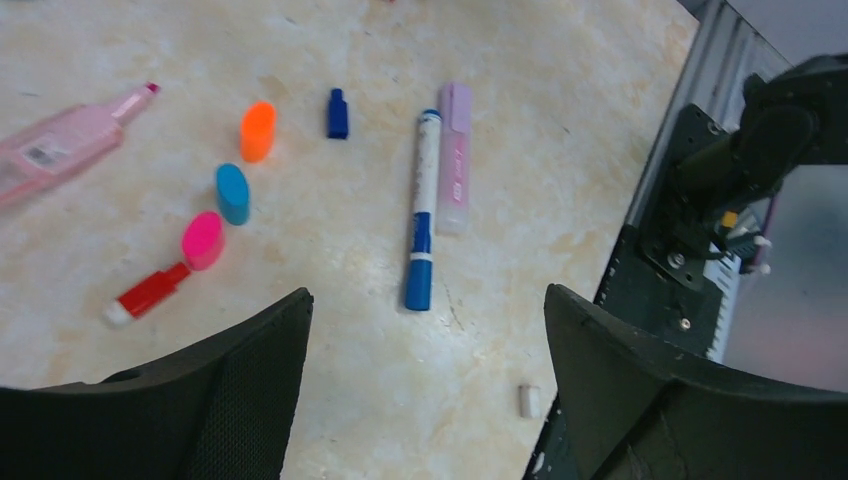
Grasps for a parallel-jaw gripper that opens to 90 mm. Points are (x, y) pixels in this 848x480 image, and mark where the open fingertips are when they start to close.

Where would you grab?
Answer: [[224, 133], [290, 146]]

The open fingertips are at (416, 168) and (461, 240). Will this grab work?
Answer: No

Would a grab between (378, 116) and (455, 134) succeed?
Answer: No

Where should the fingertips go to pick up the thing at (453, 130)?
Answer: [[398, 183], [476, 201]]

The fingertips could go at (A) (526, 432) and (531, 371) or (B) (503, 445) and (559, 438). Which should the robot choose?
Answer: A

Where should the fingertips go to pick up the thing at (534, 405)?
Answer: [[509, 402], [548, 399]]

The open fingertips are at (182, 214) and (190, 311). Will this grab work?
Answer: Yes

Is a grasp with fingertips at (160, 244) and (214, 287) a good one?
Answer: Yes

